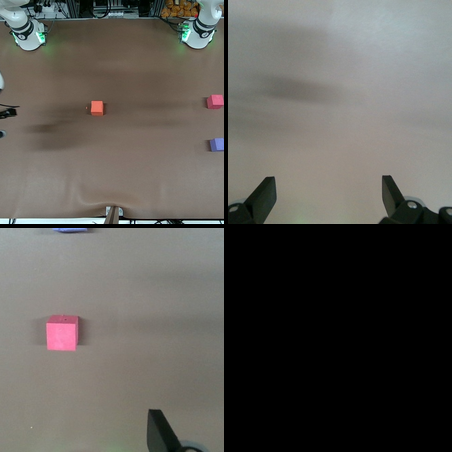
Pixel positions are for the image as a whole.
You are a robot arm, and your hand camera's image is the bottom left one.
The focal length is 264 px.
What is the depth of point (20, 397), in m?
0.655
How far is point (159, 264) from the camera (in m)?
0.546
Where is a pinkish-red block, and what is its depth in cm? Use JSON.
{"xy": [62, 333], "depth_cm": 53.8}
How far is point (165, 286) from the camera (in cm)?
55.9
